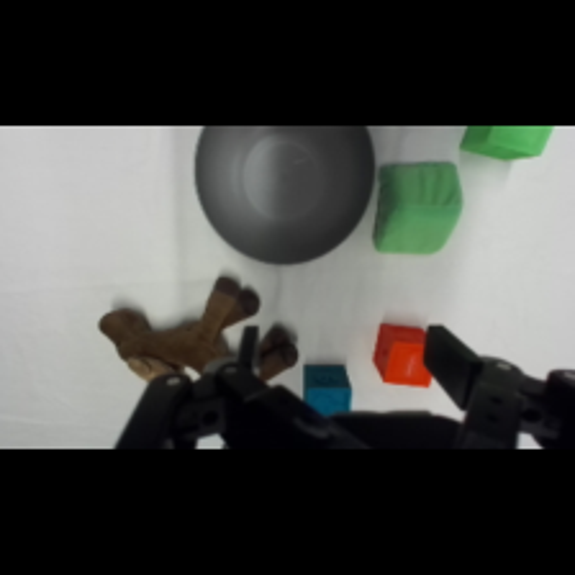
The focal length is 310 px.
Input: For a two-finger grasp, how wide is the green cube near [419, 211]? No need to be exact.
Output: Roughly 8 centimetres.
